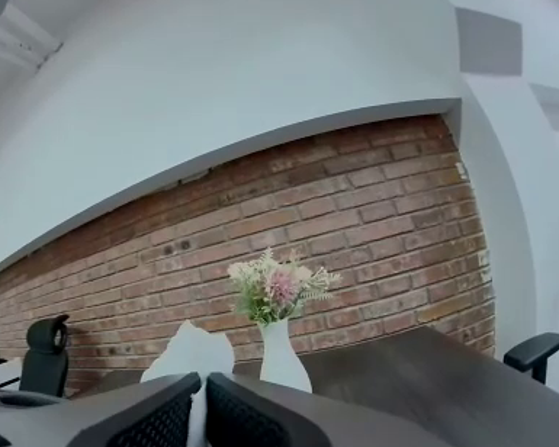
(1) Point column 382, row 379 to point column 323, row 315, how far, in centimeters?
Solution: Roughly 26.7 cm in a straight line.
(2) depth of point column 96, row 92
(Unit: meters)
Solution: It's 0.675 m away.
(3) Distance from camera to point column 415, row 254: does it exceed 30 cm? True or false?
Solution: true
